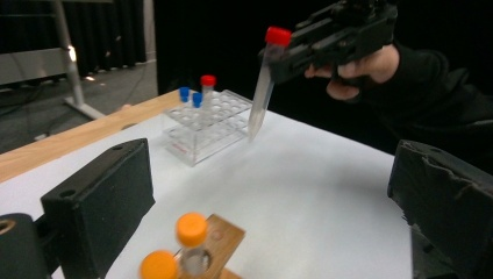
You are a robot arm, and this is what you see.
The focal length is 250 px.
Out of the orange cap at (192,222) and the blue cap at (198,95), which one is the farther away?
the blue cap

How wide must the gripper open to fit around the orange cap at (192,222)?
0.8 in

